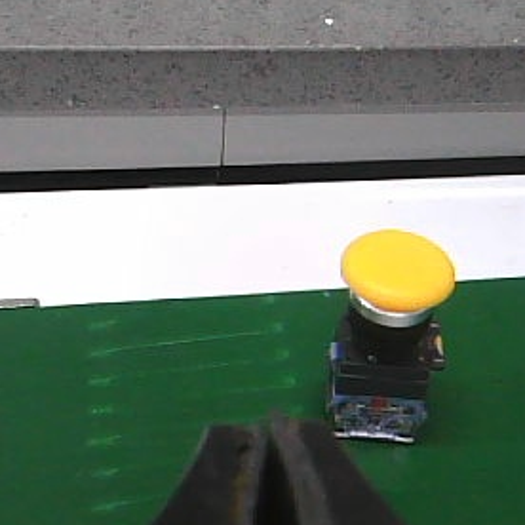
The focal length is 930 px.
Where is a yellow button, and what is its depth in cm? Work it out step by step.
Pixel: (396, 269)
Edges: (343, 272), (453, 272)
Span in the image = 453 - 343 = 110 px
Real span ≈ 3.8 cm
Distance from the camera = focal length * real span / span in the image = 930 * 3.8 / 110 = 32.1 cm
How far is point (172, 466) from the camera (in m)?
0.335
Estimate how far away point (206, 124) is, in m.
0.570
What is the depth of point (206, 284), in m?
0.516
